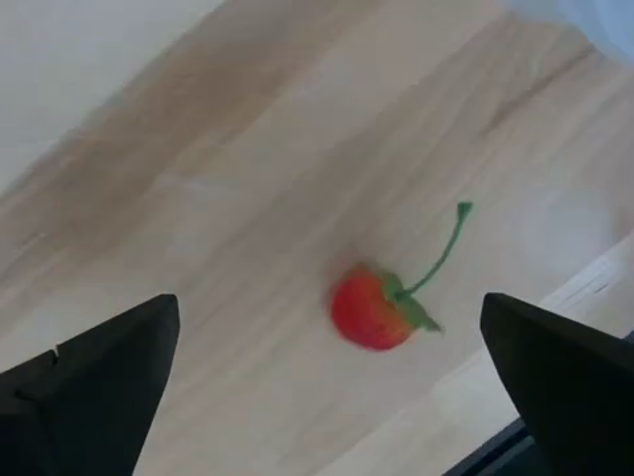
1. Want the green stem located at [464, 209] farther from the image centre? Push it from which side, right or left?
left
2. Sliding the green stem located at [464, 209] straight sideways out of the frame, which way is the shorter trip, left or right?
right
